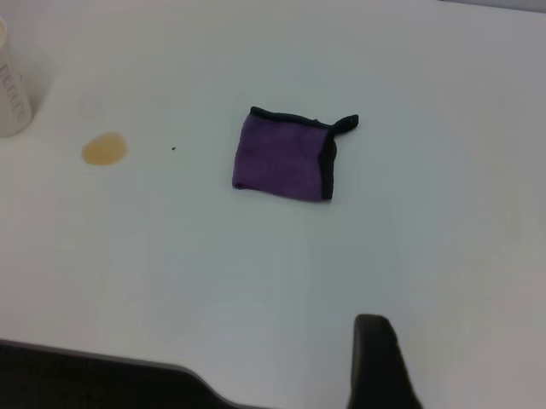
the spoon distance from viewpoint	Not visible
